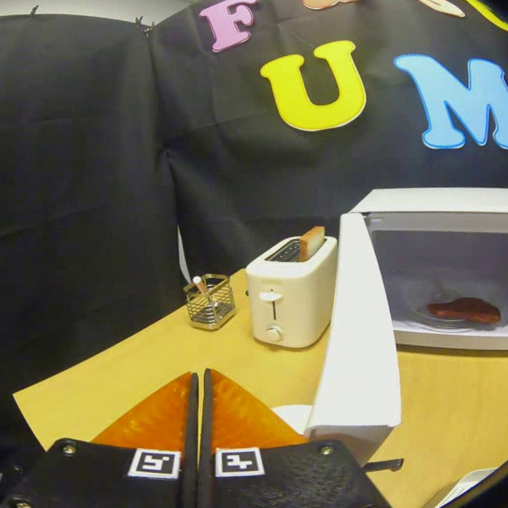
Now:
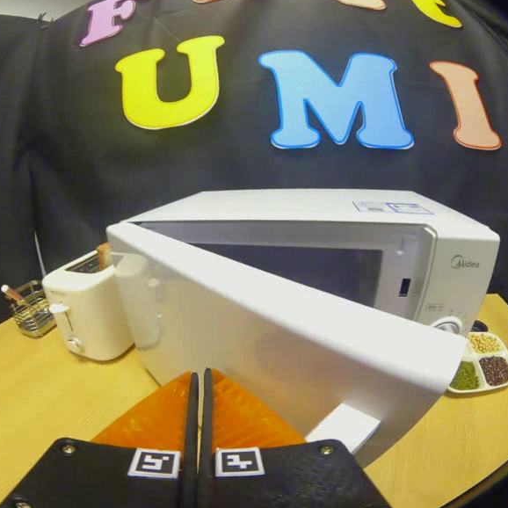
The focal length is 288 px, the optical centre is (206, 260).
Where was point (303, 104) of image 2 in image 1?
[445, 106]
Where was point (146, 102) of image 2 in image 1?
[299, 105]
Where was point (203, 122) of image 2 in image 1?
[354, 124]
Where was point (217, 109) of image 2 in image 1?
[366, 111]
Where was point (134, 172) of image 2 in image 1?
[294, 171]
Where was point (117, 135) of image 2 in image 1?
[272, 136]
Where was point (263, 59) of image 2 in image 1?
[398, 63]
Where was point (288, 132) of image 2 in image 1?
[437, 133]
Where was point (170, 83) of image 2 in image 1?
[318, 87]
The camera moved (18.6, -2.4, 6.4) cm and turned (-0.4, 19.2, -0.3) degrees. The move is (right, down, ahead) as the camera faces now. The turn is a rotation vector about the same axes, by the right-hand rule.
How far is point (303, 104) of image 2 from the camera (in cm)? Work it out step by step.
In image 1: (445, 106)
Lens distortion: too large to triangulate
Depth by eye ≈ 52.5 cm
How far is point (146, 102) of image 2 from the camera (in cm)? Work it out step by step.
In image 1: (299, 105)
Lens distortion: too large to triangulate
Depth by eye ≈ 66.6 cm
